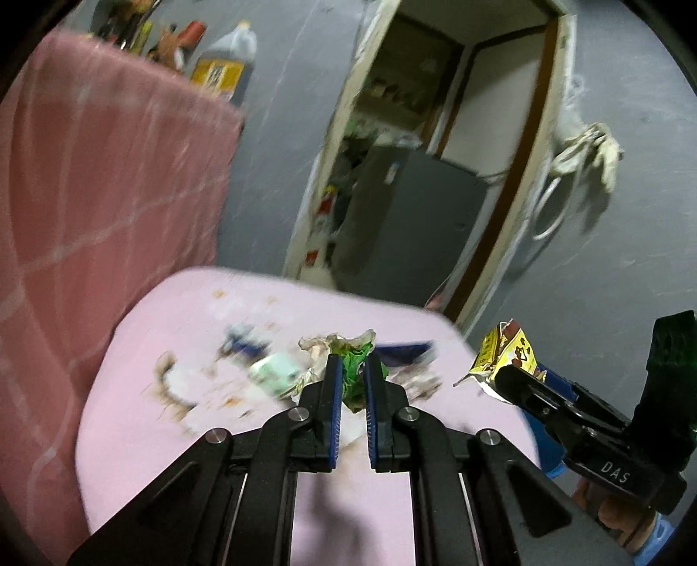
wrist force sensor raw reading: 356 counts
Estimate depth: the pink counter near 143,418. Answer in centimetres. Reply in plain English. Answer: Around 13.5cm.
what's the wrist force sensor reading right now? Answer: It's reading 356 counts.
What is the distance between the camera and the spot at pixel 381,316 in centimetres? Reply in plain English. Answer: Roughly 39.9cm from the viewpoint.
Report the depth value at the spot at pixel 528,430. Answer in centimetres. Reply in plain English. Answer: The depth is 25.0cm.
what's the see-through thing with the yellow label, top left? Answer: A plastic bottle or jug
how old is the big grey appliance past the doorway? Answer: Can't tell its age from a photo.
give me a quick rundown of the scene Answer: A black two-jaw gripper is over a pale pink surface with bits of crumpled litter on it, and it seems to be holding a green and whitish piece. A second black gripper marked DAS comes in from the right with a yellow wrapper at its tip. Behind are grey walls, an open doorway and a reddish-pink checked cloth on the left.
